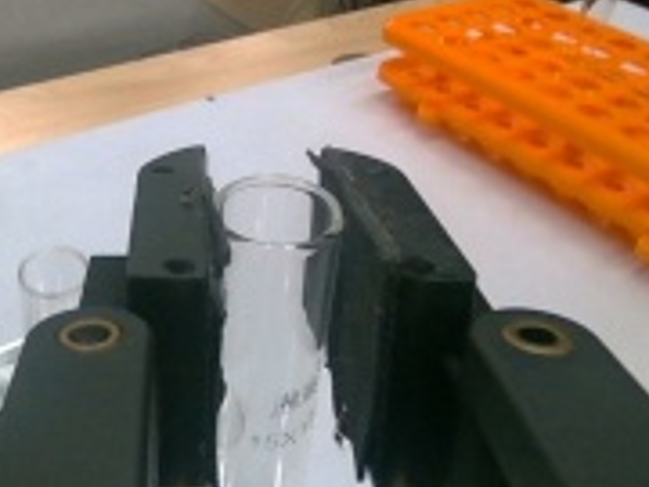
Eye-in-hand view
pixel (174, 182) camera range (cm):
10
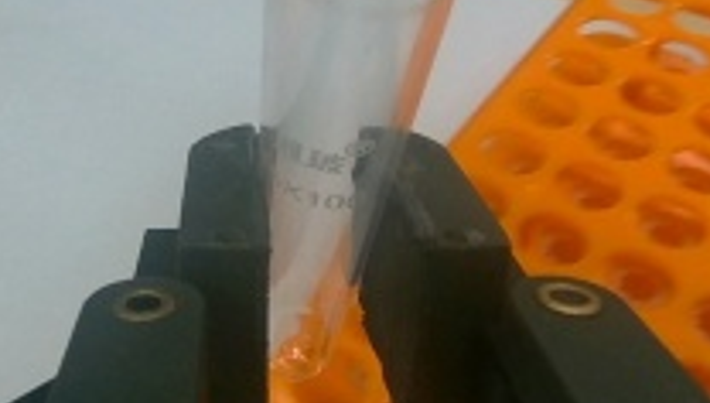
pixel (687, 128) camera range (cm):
23
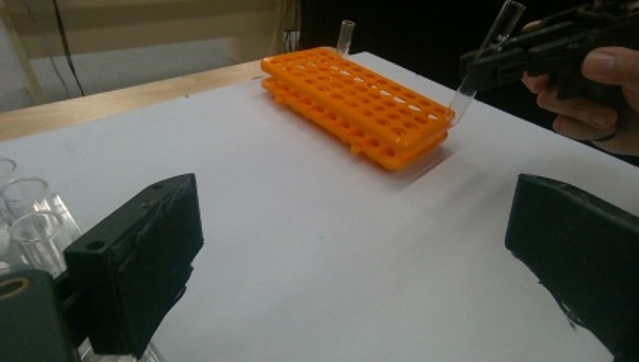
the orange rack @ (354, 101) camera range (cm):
38
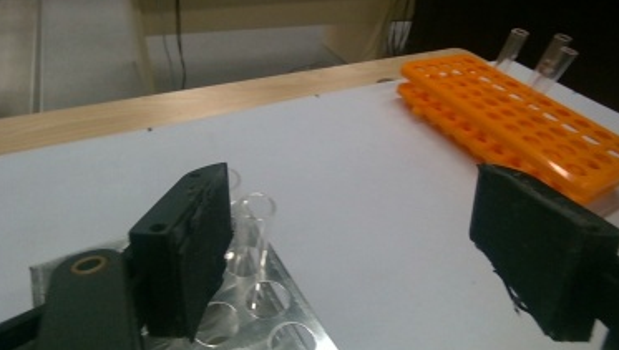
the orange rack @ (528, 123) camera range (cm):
36
